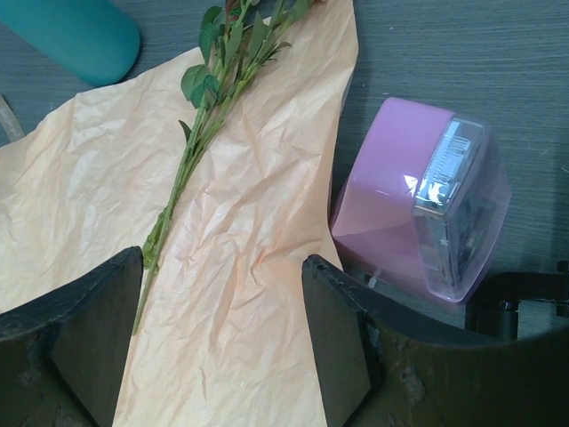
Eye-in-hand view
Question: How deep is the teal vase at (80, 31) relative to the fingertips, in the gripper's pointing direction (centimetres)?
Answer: ~33.3 cm

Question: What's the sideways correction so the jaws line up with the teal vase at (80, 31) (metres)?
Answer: left 0.158 m

